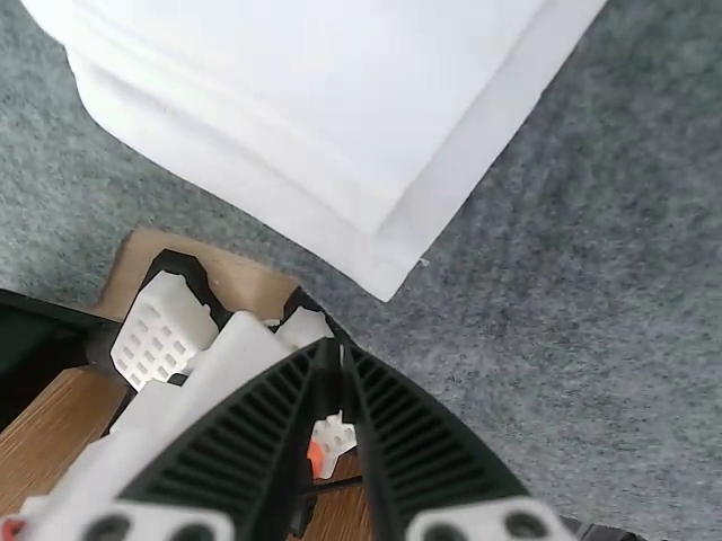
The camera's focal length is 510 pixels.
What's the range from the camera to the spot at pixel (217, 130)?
approximately 5.8 inches
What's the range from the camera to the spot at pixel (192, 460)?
approximately 3.4 inches
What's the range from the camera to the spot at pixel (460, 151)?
approximately 5.1 inches
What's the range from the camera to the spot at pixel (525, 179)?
approximately 5.2 inches
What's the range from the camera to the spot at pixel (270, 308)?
approximately 7.8 inches
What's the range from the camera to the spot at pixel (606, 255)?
approximately 5.4 inches
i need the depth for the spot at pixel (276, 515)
approximately 3.5 inches
